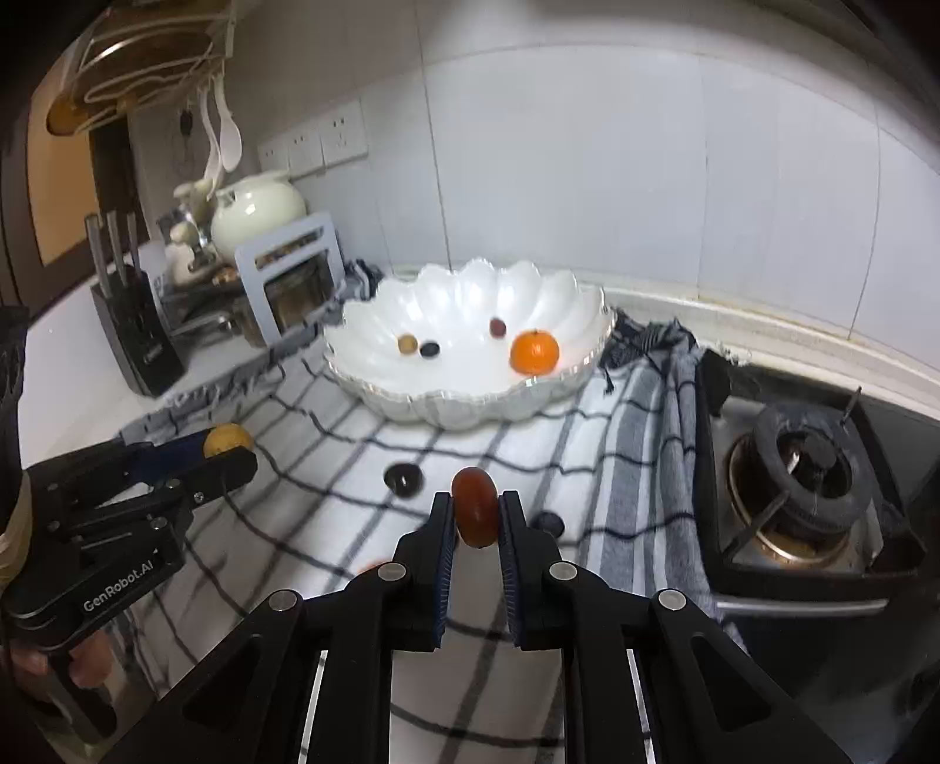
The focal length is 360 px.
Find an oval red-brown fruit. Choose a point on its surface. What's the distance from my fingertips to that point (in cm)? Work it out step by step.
Where the fingertips would meet: at (478, 503), depth ≈ 12.9 cm
Oval red-brown fruit: at (474, 494), depth ≈ 12.0 cm
Ahead = object depth - fingertip depth = 12.0 - 12.9 = -0.9 cm
Right of the fingertips ≈ -0.1 cm
Down from the fingertips ≈ -0.6 cm
Total distance = √(ahead² + right² + down²) = √((-0.9)² + (-0.1)² + (-0.6)²) = 1.1 cm
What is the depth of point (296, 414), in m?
0.346
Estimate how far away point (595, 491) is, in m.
0.227
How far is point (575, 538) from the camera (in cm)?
21.2
